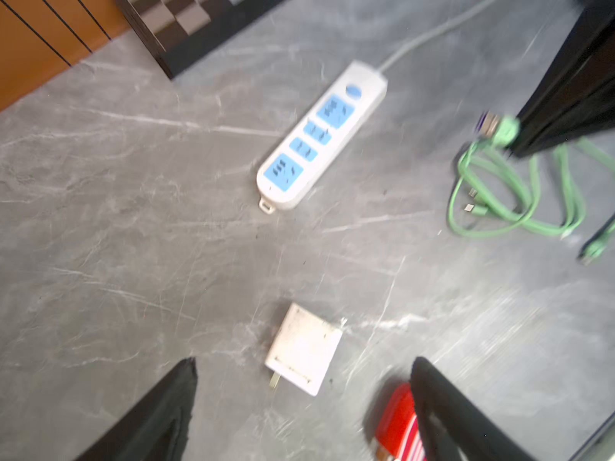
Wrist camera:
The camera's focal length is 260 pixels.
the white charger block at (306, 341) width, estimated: 0.052m
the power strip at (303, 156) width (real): 0.056m
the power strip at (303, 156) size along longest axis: 0.203m
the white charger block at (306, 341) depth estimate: 0.233m
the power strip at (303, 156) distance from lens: 0.283m
